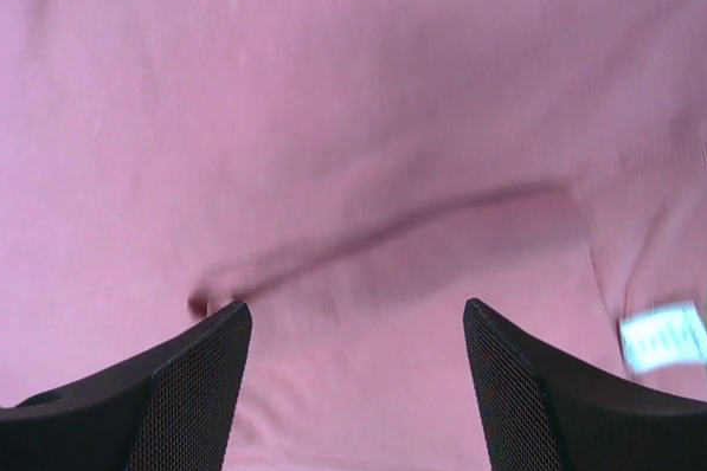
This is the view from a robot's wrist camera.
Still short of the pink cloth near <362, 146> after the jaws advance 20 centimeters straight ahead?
no
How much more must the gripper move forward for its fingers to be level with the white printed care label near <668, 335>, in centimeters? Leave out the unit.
1.8
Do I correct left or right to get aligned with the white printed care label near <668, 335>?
right
